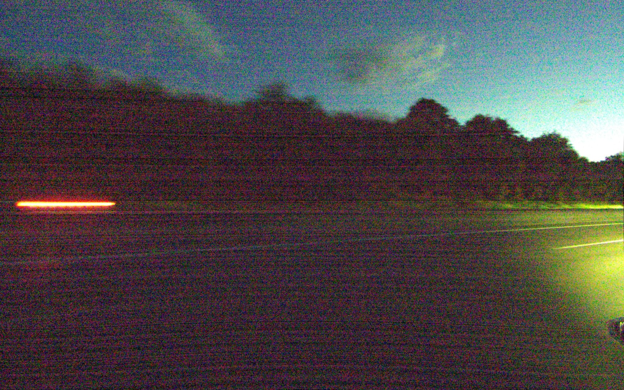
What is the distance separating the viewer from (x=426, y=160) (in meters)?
42.6

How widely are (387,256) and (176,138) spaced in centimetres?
2506

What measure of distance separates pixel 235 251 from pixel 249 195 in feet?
85.6

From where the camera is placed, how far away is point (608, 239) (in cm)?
1268

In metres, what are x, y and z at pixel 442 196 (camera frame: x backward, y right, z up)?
(-48.92, 19.58, 0.07)

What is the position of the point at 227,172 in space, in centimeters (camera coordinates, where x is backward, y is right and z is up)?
(-3471, -949, 263)

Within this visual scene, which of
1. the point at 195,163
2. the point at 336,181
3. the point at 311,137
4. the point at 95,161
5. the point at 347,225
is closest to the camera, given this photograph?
the point at 347,225

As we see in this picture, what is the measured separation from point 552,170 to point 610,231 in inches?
2049

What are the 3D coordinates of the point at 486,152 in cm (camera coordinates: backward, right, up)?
(-5138, 2764, 696)

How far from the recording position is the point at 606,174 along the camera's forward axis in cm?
7072

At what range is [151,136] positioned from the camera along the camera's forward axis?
2763 centimetres

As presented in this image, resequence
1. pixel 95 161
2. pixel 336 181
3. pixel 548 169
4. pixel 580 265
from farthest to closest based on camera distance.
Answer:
pixel 548 169, pixel 336 181, pixel 95 161, pixel 580 265

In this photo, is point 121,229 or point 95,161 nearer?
point 121,229

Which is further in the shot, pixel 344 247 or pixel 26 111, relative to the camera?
pixel 26 111

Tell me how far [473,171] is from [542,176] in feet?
66.1

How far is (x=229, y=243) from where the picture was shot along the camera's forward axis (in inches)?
374

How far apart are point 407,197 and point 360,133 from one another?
41.3 ft

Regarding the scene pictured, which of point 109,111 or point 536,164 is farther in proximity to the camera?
point 536,164

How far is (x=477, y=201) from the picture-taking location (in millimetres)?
51097

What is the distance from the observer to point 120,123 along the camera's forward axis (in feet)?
85.8

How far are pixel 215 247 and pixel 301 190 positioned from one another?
2903 centimetres

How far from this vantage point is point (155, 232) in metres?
8.75

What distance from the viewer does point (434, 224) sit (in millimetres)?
14413
